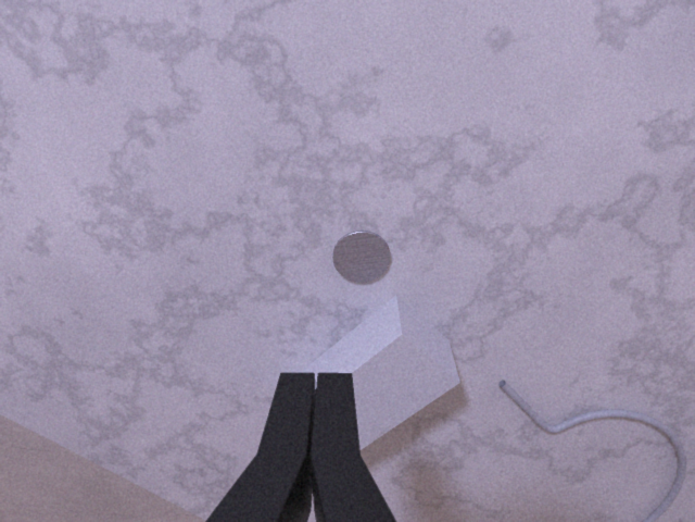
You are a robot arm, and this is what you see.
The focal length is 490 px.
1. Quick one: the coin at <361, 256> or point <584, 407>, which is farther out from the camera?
Point <584, 407>.
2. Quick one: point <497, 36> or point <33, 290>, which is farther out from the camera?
Point <33, 290>.
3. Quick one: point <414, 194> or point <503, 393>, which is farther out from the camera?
Point <503, 393>.
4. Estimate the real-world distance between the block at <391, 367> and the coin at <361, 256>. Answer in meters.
That's roughly 0.050 m.
